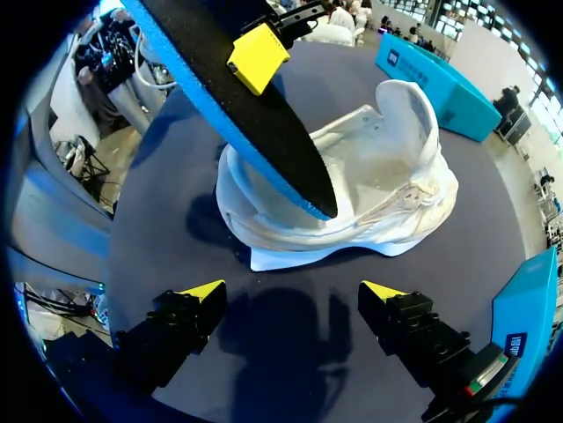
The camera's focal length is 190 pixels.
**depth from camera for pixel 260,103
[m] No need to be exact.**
Depth: 0.07 m.

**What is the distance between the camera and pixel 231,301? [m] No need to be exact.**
Roughly 0.17 m.

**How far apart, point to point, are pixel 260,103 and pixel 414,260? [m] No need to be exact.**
Estimated: 0.23 m.

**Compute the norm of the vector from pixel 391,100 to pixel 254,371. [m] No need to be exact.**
0.27 m

